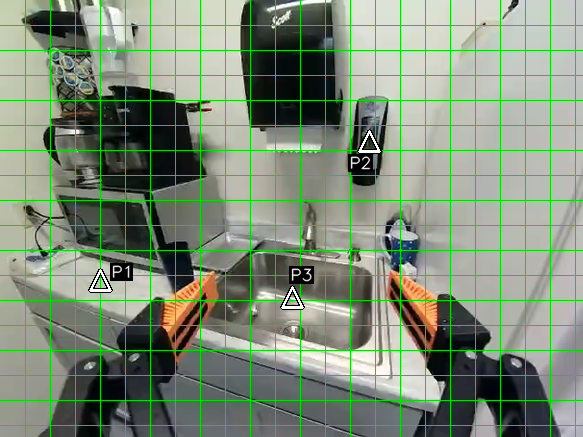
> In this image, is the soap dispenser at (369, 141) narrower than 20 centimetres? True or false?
True
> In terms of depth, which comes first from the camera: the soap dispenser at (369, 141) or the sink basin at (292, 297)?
The soap dispenser
